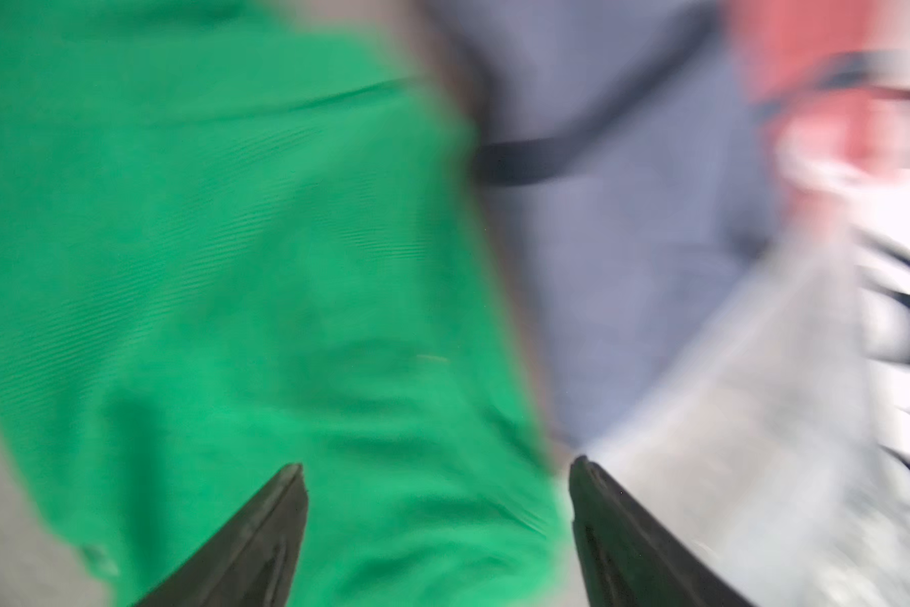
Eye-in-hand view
What does the arm have to do, in the gripper's frame, to bring its fingertips to the green cloth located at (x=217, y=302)? Give it in centimetres. No need to be exact. Use signs: + is right and up and forward. Answer: (-8, 3, 5)
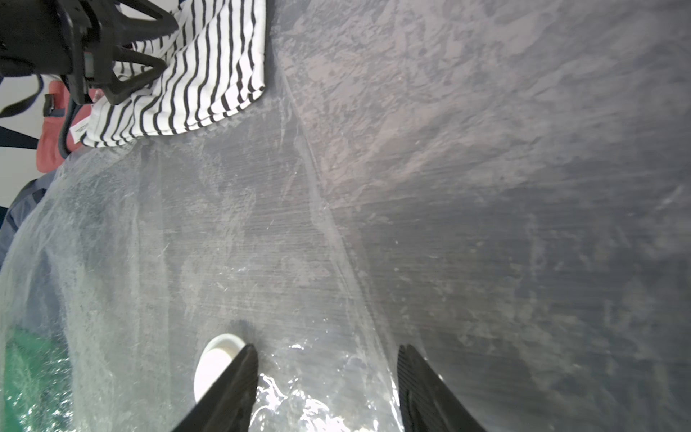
What does the arm have to do, in the gripper's frame, to bring its fingertips to the black-and-white striped garment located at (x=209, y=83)? Give it in centimetres. No need to be exact. Use signs: + is right and up and forward. Answer: (-13, 9, 22)
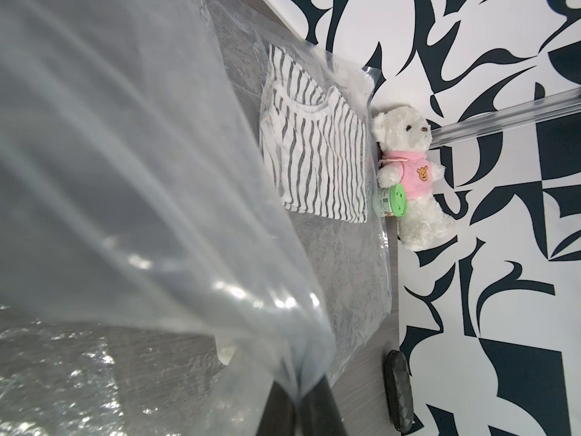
What does the arm have to do, in the gripper's frame, to bring its fingertips to the striped cloth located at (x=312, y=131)? Give it in centimetres. No need to be exact. Use signs: + is right and up and forward. Answer: (4, 3, 37)
